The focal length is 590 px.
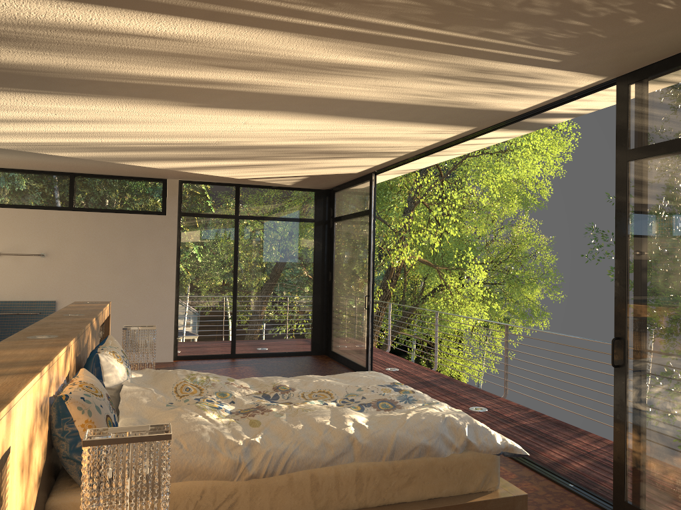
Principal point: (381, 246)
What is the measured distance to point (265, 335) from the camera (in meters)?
8.50

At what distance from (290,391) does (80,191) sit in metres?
5.53

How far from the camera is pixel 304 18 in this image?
6.14 feet

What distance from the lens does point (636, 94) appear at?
3.23 metres

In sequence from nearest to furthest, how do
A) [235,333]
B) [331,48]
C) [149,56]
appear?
[149,56] → [331,48] → [235,333]

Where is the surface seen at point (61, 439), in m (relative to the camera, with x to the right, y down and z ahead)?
(-1.26, 0.76, 2.31)

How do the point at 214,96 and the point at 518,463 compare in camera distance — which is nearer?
the point at 214,96

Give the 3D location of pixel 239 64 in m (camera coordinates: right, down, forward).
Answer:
(-0.55, -0.70, 2.27)

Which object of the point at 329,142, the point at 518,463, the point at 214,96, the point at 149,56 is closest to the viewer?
the point at 149,56

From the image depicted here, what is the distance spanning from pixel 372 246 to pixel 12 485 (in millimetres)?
5541

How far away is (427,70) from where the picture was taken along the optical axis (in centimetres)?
270

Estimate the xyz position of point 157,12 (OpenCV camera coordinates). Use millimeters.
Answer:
(-643, -672, 1686)

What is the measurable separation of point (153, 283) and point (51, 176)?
1.85 metres

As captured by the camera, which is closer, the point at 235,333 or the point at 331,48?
the point at 331,48

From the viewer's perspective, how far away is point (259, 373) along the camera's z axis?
724 centimetres

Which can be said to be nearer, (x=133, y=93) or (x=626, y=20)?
(x=626, y=20)

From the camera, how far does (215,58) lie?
2153 millimetres

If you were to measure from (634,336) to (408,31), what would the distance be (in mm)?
2097

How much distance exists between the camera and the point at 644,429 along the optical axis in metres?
3.11

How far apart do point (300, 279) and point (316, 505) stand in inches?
245

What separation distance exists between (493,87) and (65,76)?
2.09m

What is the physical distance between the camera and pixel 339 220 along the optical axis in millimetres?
8337

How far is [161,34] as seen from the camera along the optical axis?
6.09 feet
